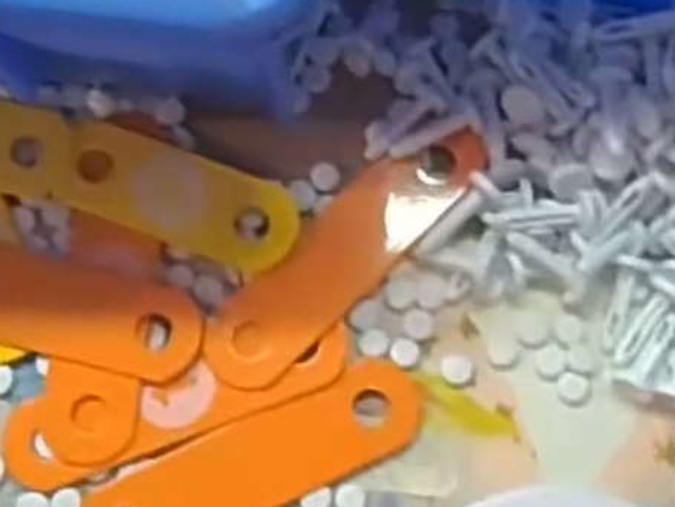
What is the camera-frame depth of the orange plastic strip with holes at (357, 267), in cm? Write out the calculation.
Edges: (218, 378), (473, 131)
True span across the view ~ 8.8 cm
Span in the image = sqrt((473 - 218)**2 + (378 - 131)**2) = 355 px
Focal length ~ 1150 px
Depth = focal length * true span / span in the image = 1150 * 8.8 / 355 = 28.5 cm
